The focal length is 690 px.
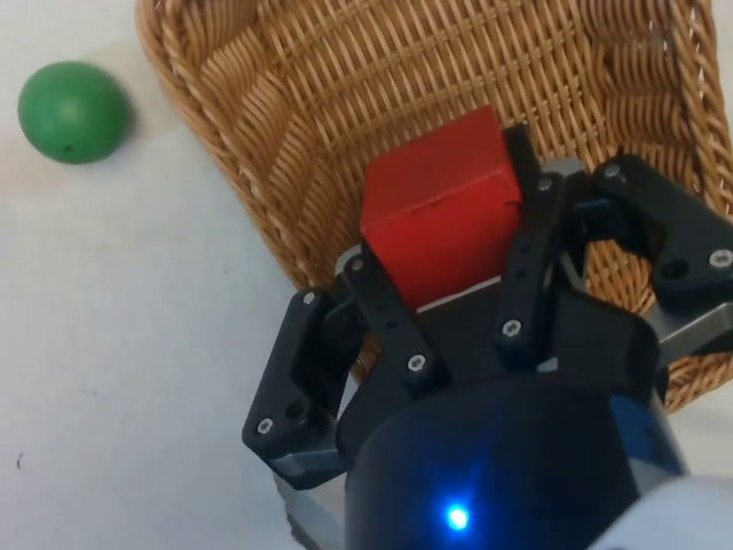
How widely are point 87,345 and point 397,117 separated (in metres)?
0.221

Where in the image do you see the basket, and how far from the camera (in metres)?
[344,103], 0.320 metres

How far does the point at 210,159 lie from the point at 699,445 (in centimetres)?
36.6

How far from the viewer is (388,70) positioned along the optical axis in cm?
31.5

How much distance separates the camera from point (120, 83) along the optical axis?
320 millimetres

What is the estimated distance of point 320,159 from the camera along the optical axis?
329mm

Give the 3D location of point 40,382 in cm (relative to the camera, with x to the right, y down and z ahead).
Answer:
(-19.3, 5.6, 41.4)

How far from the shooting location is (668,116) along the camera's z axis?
0.293 meters

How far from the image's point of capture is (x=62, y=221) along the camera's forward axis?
0.357 metres

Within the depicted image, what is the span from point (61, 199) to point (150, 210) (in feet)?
0.141

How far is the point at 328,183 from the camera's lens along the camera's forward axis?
33.1cm

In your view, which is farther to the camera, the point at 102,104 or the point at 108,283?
the point at 108,283

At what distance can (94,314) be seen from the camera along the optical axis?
389 millimetres

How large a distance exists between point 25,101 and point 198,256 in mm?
115

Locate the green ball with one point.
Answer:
[72, 112]

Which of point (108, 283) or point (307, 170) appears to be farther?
point (108, 283)

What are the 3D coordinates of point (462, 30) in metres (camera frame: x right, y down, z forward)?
(0.041, -0.112, 0.307)

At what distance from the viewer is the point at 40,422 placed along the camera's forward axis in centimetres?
43.1

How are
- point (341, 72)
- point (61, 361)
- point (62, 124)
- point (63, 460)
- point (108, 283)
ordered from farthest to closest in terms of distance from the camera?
point (63, 460) → point (61, 361) → point (108, 283) → point (341, 72) → point (62, 124)

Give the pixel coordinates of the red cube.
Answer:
(441,207)
